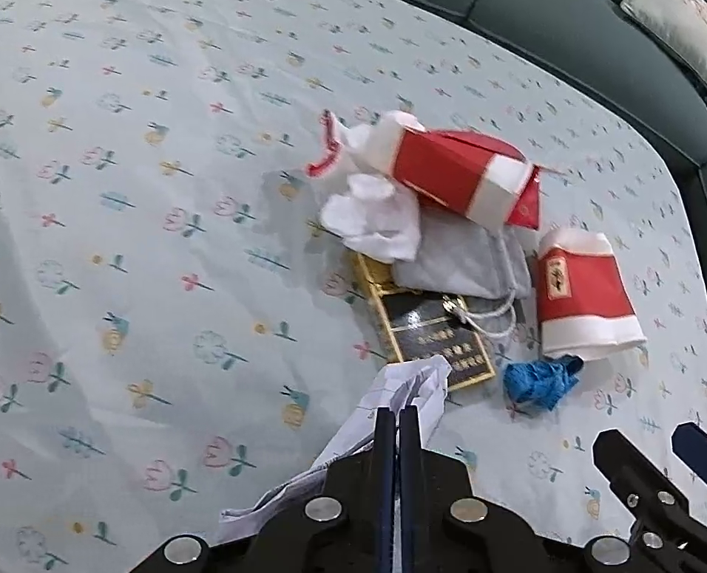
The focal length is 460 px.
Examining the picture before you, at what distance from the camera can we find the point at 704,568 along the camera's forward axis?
81 millimetres

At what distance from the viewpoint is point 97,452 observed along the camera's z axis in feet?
0.57

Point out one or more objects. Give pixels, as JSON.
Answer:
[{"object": "crumpled white paper sheet", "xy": [396, 405]}]

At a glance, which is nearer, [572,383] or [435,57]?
[572,383]

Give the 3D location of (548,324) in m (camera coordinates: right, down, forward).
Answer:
(0.120, 0.023, 0.262)

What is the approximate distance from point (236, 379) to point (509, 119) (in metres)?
0.33

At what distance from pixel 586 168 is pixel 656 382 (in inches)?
8.50

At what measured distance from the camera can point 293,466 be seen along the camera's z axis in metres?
0.20

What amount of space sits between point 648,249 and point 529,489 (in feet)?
0.91

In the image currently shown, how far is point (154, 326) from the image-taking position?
210 millimetres

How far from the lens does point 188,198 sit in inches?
9.80

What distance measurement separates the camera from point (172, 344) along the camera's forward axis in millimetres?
209

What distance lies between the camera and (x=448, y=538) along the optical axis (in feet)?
0.23

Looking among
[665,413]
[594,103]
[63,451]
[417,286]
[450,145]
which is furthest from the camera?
[594,103]

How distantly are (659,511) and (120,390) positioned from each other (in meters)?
0.23

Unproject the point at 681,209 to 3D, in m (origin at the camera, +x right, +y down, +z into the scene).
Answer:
(0.389, -0.098, 0.438)

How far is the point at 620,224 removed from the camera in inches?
14.52

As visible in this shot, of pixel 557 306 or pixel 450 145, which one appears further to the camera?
pixel 557 306
